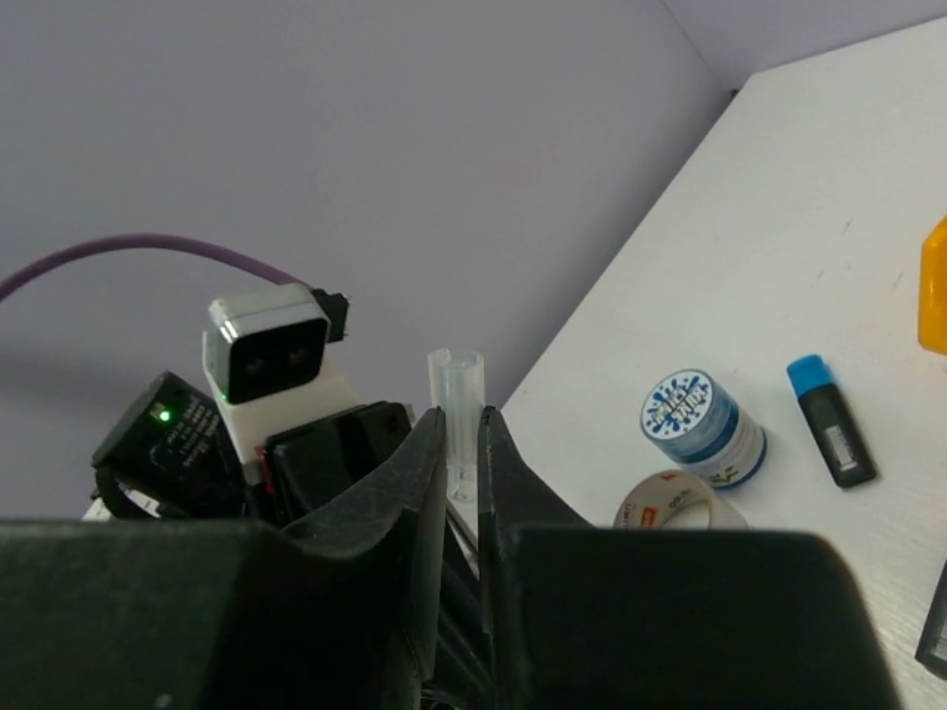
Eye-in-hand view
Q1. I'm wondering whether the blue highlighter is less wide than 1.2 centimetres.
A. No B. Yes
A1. A

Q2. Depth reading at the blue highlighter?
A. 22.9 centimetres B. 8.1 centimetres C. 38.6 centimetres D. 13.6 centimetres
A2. C

